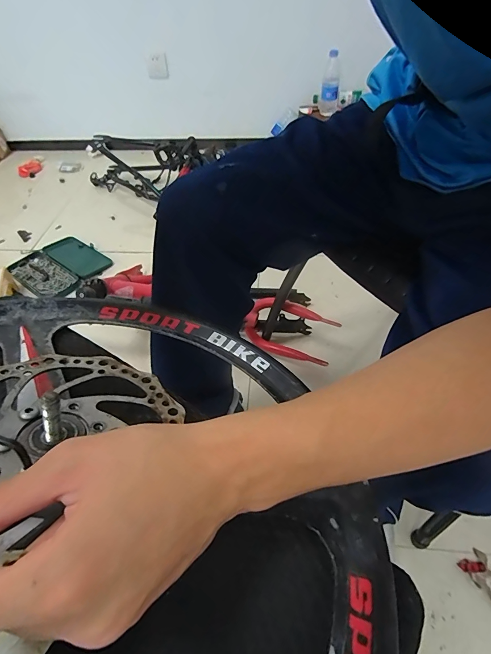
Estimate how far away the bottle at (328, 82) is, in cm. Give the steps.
Edge pixels: (333, 48), (326, 117)
True size: about 27.0 cm
Apparent size = sqrt((333 - 326)^2 + (117 - 48)^2) = 69 px
Focal length: about 350 px
Depth = focal length * true size / apparent size = 350 * 27.0 / 69 = 137.0 cm
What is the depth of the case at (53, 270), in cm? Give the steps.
Edge pixels: (6, 269), (113, 263)
True size: about 35.0 cm
Apparent size = sqrt((113 - 6)^2 + (269 - 263)^2) = 107 px
Depth = focal length * true size / apparent size = 350 * 35.0 / 107 = 114.5 cm
